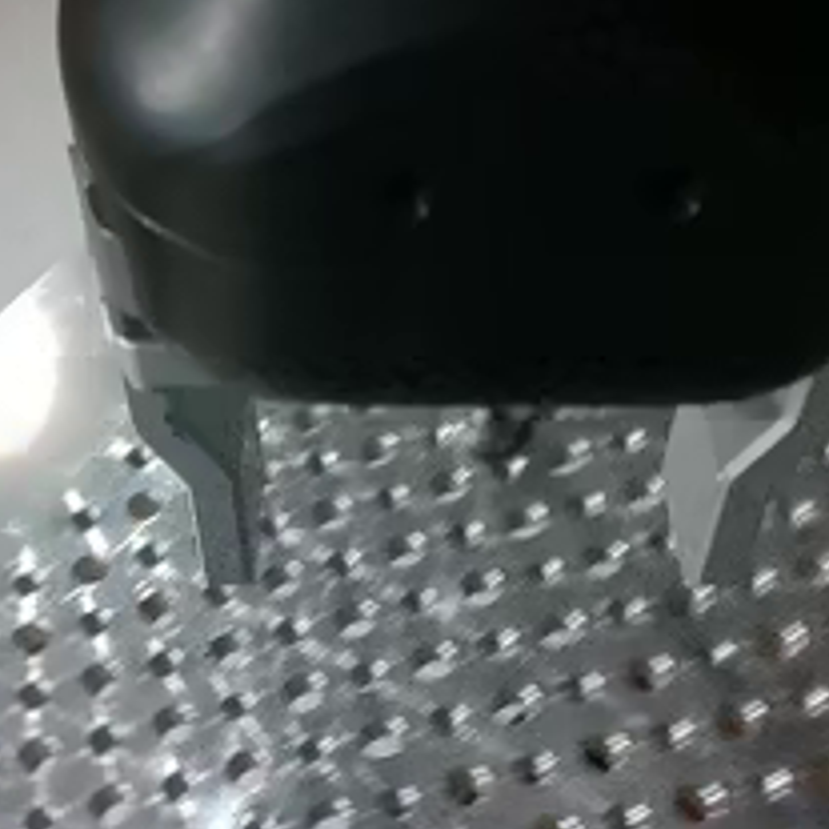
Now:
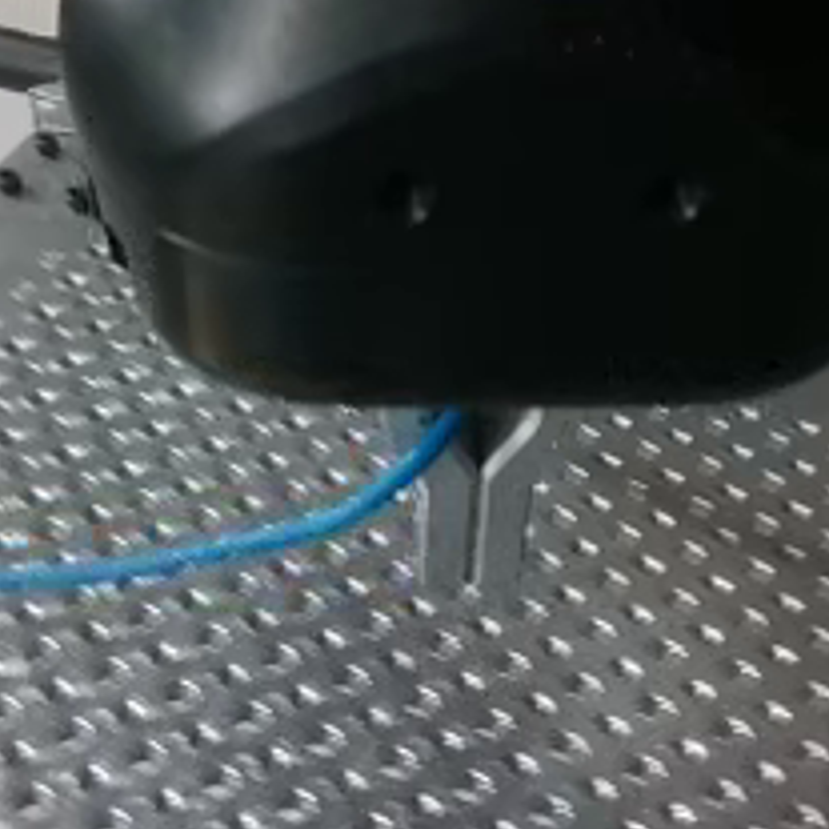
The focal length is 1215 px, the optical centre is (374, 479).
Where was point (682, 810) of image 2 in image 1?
out of view
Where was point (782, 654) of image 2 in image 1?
out of view
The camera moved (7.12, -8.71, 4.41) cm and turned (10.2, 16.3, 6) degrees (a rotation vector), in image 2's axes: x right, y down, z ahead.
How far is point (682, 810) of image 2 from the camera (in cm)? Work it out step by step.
Match in image 1: out of view, so can't triangulate
Depth by eye ≈ 30.8 cm
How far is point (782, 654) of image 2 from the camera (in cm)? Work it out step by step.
Match in image 1: out of view, so can't triangulate
Depth by eye ≈ 34.5 cm
